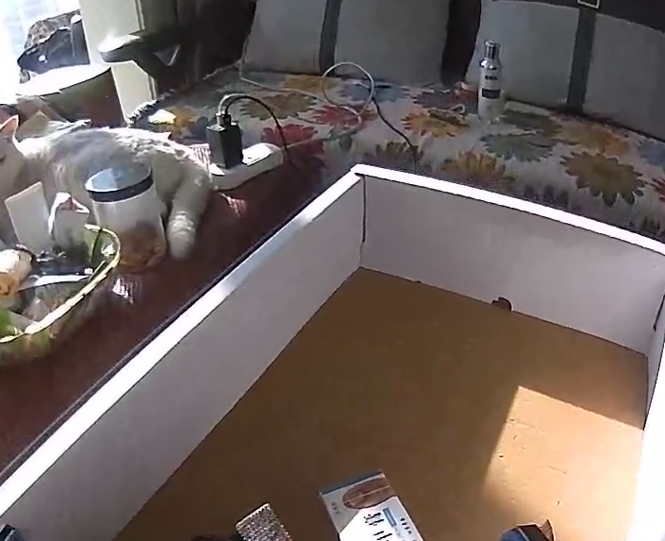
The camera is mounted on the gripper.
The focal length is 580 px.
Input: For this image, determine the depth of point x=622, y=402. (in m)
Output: 0.41
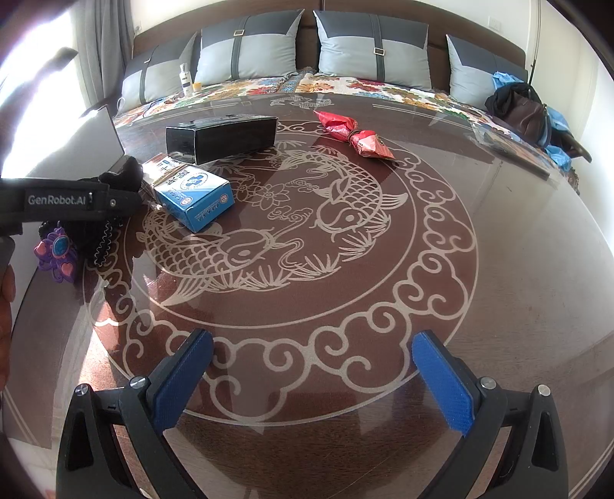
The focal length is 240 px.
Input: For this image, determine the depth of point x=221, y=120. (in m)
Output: 0.18
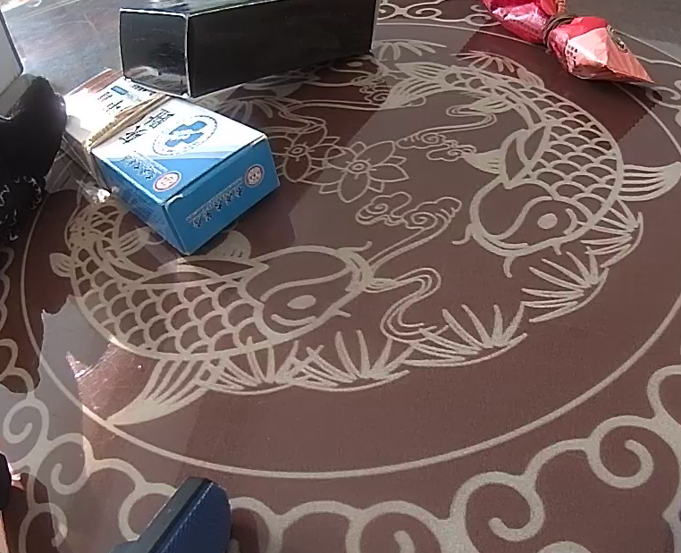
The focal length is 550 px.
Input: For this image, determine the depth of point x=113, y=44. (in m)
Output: 0.33
